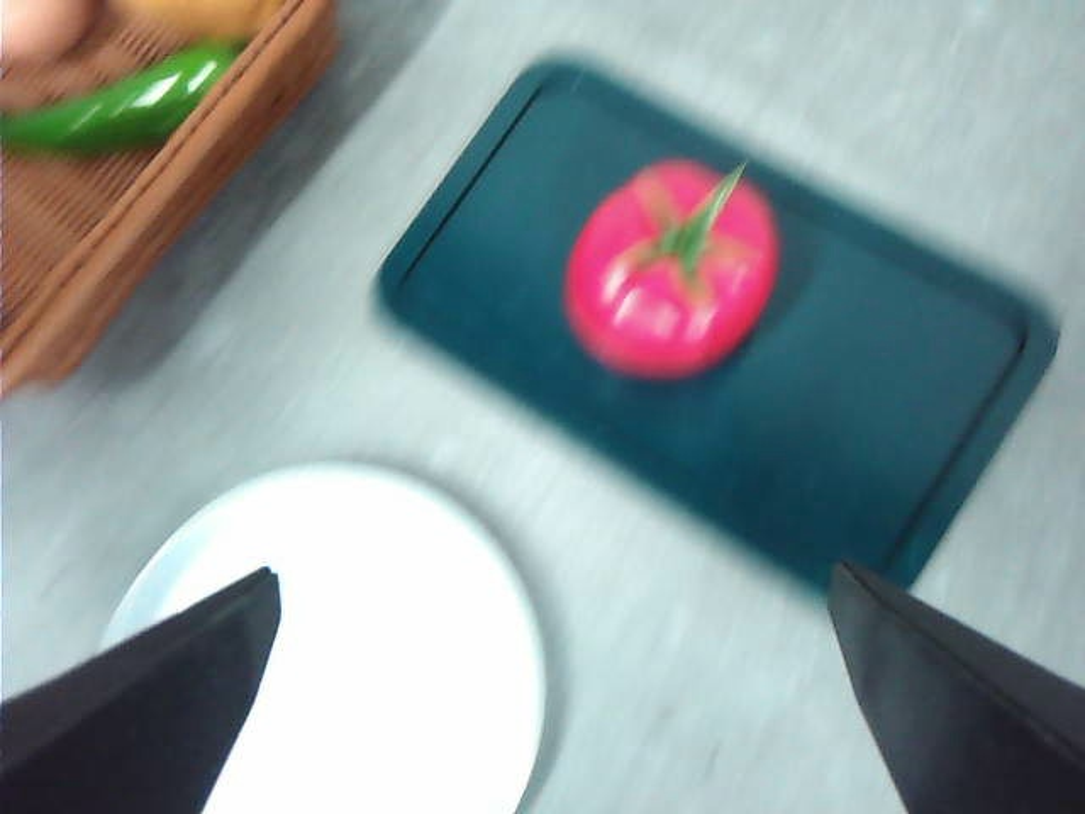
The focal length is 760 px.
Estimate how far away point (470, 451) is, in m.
0.341
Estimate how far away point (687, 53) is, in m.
0.365
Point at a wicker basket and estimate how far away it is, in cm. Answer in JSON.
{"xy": [114, 238], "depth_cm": 30.6}
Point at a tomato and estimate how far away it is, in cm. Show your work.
Pixel: (675, 255)
Edges: (570, 257), (774, 281)
Span in the image = sqrt((774 - 570)^2 + (281 - 257)^2) = 205 px
Physical span ≈ 7.7 cm
Depth = focal length * physical span / span in the image = 760 * 7.7 / 205 = 28.5 cm
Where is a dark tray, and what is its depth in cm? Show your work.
Pixel: (838, 441)
Edges: (460, 158), (975, 478)
Span in the image = sqrt((975 - 460)^2 + (478 - 158)^2) = 606 px
Physical span ≈ 26.5 cm
Depth = focal length * physical span / span in the image = 760 * 26.5 / 606 = 33.2 cm
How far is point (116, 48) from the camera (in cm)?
38.5
